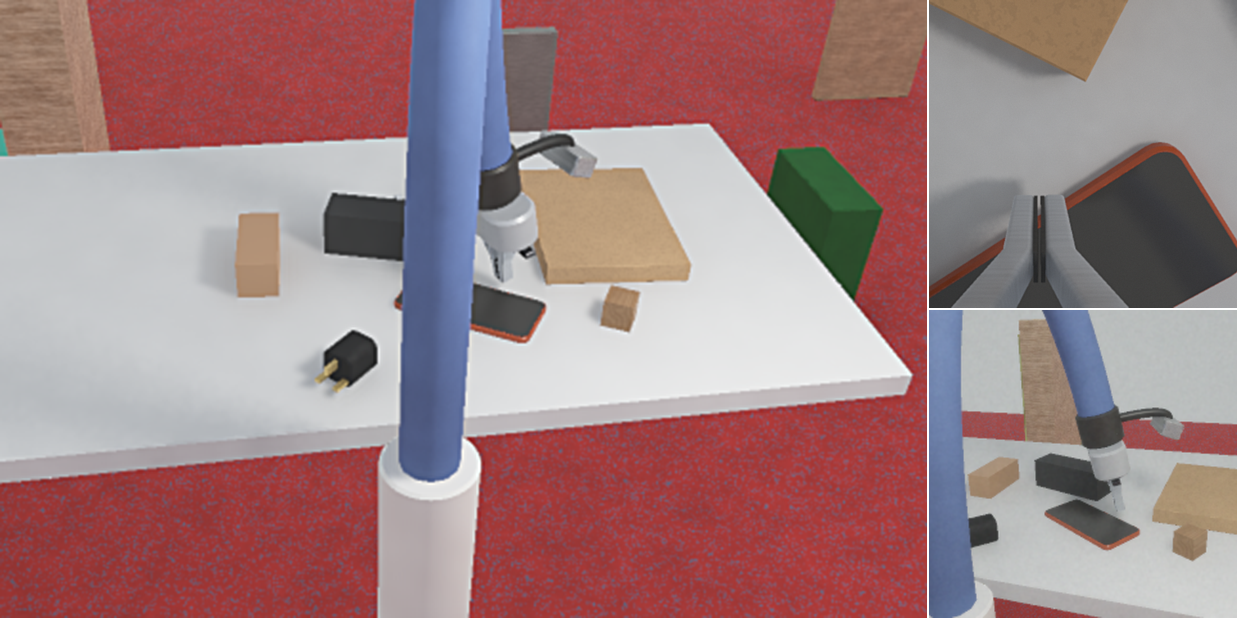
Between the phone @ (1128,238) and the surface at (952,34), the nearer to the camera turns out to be the surface at (952,34).
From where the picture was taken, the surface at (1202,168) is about 157 millimetres away.
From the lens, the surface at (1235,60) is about 144 millimetres away.
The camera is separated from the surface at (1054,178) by 150 millimetres.
